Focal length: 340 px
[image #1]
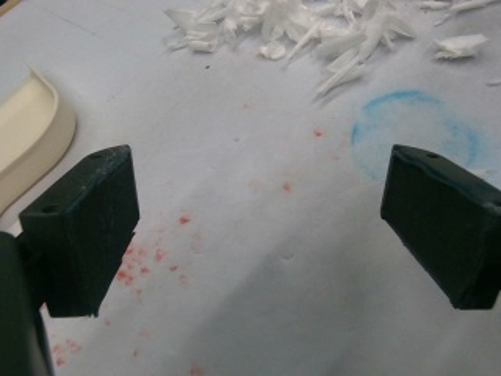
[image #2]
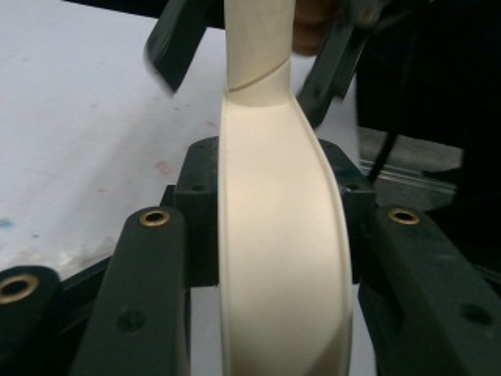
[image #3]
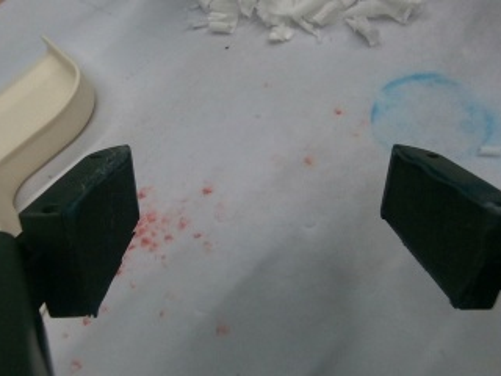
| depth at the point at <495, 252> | 6.9 centimetres |
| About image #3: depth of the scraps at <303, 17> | 19.1 centimetres |
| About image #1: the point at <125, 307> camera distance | 13.1 centimetres |
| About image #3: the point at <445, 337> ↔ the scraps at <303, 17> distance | 16.8 centimetres |
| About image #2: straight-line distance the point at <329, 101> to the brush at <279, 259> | 8.8 centimetres |
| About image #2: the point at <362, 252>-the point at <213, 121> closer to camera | The point at <362, 252> |
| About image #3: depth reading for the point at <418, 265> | 11.4 centimetres |
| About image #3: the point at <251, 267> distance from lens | 12.7 centimetres |
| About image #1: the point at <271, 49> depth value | 18.5 centimetres |
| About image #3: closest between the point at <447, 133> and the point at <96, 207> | The point at <96, 207> |
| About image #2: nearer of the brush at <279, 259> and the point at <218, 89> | The brush at <279, 259> |
